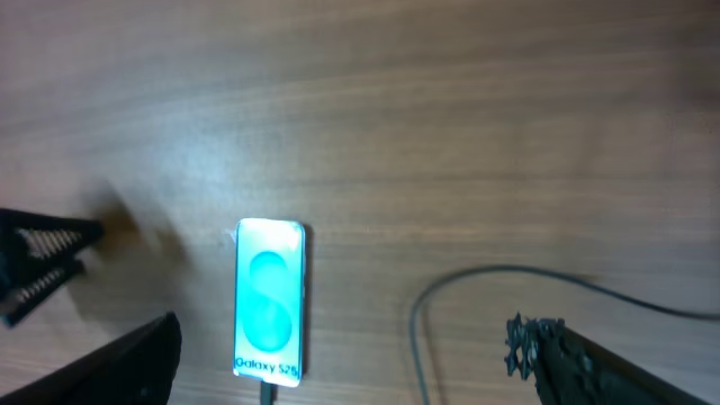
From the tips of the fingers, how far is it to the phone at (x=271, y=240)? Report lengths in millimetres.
Something like 255 mm.

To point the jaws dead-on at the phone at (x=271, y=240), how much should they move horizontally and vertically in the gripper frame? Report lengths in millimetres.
It's 80 mm to the left and 102 mm down.

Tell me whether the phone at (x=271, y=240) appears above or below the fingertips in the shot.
The phone at (x=271, y=240) appears above the fingertips in the shot.

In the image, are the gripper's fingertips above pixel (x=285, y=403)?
Yes.

